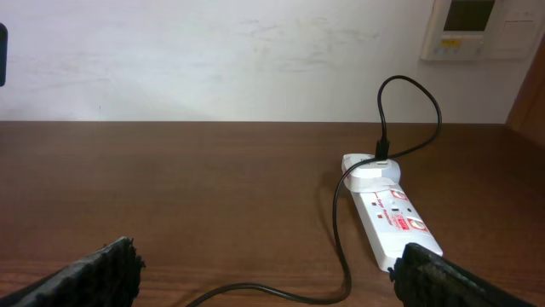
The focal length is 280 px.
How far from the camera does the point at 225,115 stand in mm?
620

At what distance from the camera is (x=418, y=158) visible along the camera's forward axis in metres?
0.495

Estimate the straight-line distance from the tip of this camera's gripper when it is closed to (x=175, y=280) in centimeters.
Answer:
22.2

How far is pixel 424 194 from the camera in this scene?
0.402 m

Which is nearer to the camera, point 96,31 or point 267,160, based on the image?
point 267,160

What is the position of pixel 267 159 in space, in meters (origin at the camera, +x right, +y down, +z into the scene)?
(-0.004, 0.011, 0.485)

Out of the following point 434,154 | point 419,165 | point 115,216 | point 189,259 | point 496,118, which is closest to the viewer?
point 189,259

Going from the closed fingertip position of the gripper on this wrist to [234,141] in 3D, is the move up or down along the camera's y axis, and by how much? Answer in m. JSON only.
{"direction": "up", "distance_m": 0.055}

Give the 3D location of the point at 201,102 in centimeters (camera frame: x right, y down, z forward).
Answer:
(-15.0, -10.9, 60.5)

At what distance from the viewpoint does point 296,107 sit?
614mm

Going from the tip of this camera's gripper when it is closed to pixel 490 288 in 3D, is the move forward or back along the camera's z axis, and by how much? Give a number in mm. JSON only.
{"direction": "back", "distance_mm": 32}

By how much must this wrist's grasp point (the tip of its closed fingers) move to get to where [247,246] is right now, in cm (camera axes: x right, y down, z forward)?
(-2.6, 7.1, 21.9)

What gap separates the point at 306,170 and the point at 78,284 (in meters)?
0.400

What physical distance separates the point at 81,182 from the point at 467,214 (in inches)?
21.78

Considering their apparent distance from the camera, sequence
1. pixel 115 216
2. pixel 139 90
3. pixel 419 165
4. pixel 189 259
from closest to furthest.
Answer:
pixel 189 259 → pixel 115 216 → pixel 419 165 → pixel 139 90

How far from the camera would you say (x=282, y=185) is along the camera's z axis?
416 millimetres

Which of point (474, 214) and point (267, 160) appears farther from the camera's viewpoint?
point (267, 160)

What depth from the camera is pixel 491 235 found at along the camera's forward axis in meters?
0.331

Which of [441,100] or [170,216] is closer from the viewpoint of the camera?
[170,216]

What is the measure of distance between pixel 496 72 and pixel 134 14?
2.451ft

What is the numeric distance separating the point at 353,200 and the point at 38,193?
0.451m

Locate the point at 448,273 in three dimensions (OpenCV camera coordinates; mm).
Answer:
(46, 31, 70)

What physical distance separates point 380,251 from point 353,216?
0.240ft

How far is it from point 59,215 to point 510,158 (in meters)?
0.730

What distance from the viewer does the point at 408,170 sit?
1.508ft

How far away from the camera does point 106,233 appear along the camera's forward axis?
0.328 m

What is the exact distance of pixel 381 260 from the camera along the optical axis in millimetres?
285
